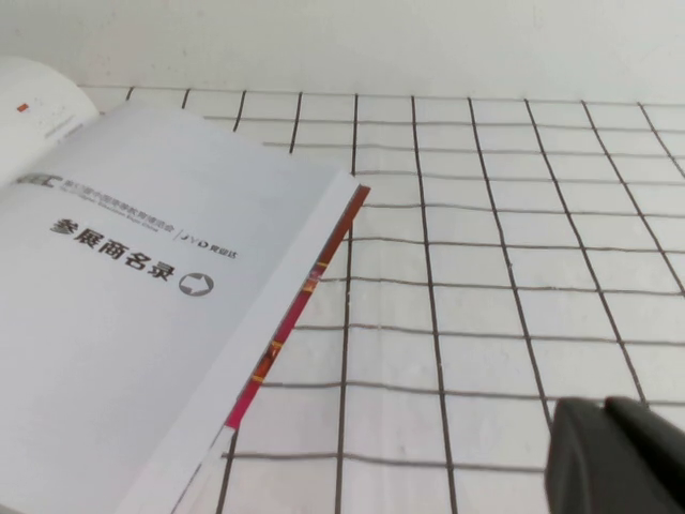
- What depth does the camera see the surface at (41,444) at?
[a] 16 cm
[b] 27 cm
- b
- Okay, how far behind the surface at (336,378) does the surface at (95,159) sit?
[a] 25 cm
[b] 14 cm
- b
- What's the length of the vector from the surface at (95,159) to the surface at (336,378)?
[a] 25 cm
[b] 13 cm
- a
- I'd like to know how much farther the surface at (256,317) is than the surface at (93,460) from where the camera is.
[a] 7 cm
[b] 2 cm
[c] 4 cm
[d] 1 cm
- a
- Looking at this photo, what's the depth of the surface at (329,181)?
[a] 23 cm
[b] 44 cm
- b
